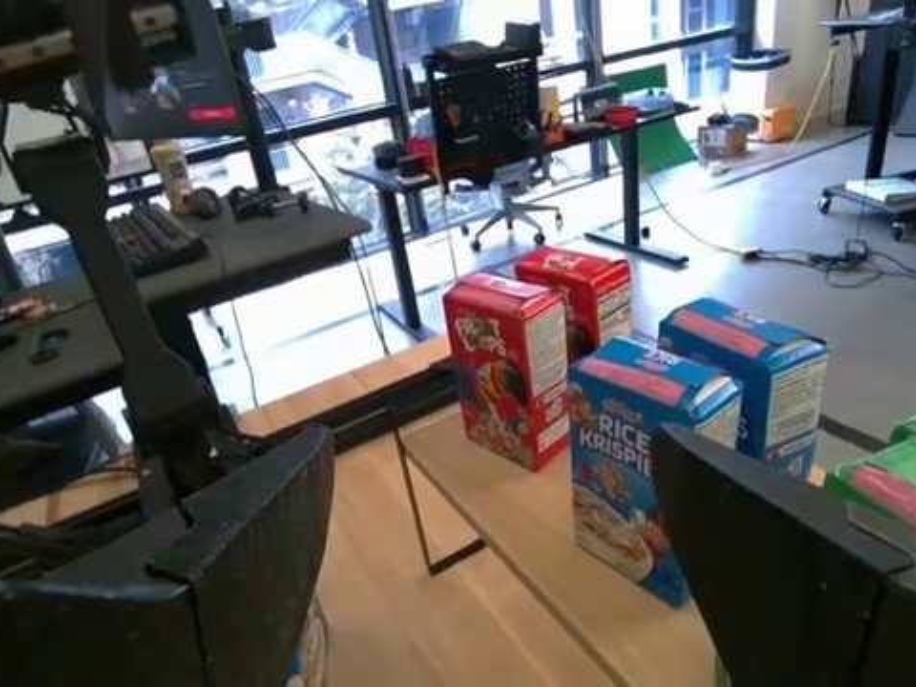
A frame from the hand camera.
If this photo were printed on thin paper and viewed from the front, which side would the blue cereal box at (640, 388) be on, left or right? Right.
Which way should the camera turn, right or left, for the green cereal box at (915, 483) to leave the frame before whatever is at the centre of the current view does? Left.
